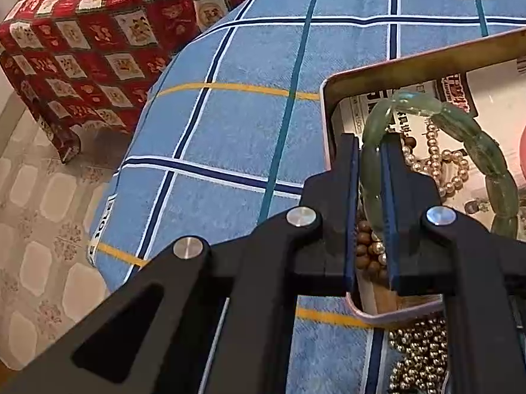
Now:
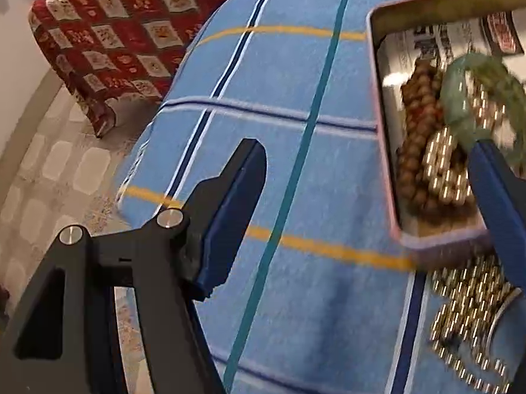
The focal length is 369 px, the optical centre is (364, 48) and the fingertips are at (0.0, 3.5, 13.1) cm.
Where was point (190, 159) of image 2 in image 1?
[158, 219]
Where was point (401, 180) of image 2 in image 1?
[356, 251]
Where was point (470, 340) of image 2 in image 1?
[427, 390]
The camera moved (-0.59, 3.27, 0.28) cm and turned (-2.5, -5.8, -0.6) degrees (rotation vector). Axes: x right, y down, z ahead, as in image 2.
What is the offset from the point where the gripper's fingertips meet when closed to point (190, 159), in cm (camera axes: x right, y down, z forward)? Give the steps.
Match in image 1: (158, 219)
Lens distortion: too large to triangulate
Estimated depth ≈ 21.4 cm
Right of the camera ≈ -11.4 cm
Down from the camera ≈ 7.2 cm
Offset = (right, down, depth) - fingertips = (-11.4, 7.2, 21.4) - (0.0, 3.5, 13.1) = (-11.4, 3.7, 8.3) cm
Would the fingertips close on that exact spot? no
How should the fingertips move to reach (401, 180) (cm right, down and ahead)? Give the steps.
Match in image 1: (356, 251)
Lens distortion: too large to triangulate
Estimated depth ≈ 16.8 cm
Right of the camera ≈ 1.8 cm
Down from the camera ≈ 6.3 cm
Offset = (right, down, depth) - fingertips = (1.8, 6.3, 16.8) - (0.0, 3.5, 13.1) = (1.8, 2.8, 3.7) cm
Would the fingertips close on that exact spot? no
